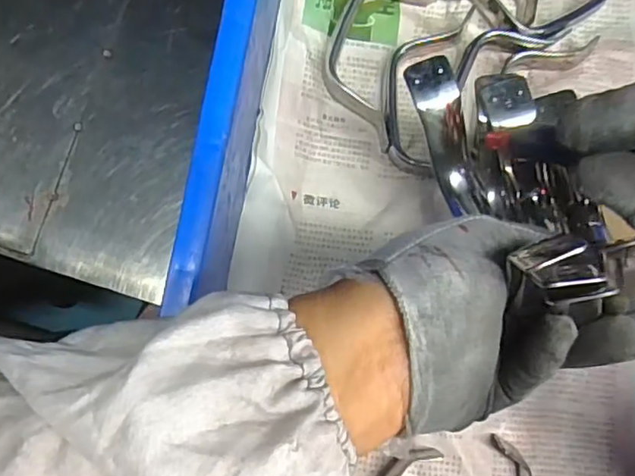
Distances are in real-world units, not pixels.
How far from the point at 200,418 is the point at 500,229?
130 millimetres

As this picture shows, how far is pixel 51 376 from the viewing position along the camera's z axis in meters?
0.19

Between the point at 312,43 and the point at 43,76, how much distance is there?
0.22 metres

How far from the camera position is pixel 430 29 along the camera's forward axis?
411mm

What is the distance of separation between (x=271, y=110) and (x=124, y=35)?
0.18 metres

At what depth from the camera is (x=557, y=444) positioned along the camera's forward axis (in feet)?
1.21

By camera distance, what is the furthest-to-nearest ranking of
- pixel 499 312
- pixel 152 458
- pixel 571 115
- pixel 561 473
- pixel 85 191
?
pixel 85 191 → pixel 561 473 → pixel 499 312 → pixel 571 115 → pixel 152 458

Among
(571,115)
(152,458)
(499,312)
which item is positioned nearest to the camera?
(152,458)

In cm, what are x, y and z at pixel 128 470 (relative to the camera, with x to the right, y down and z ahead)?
(-5.2, 6.4, 16.0)

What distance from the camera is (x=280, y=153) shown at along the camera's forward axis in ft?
1.22

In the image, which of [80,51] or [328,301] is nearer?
[328,301]

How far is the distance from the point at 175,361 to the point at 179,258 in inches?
2.96

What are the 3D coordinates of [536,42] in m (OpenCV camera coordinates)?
(0.143, -0.127, 0.395)

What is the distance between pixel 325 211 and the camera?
386 millimetres

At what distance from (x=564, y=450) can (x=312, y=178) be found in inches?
9.26

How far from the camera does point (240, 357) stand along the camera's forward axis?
0.19 meters

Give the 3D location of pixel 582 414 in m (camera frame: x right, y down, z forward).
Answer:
(0.167, 0.112, 0.371)

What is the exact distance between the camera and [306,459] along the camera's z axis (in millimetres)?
176

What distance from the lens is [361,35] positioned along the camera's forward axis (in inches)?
15.93

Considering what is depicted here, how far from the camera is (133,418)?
0.540 feet

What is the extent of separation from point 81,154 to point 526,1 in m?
0.34

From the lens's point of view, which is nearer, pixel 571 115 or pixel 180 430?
pixel 180 430
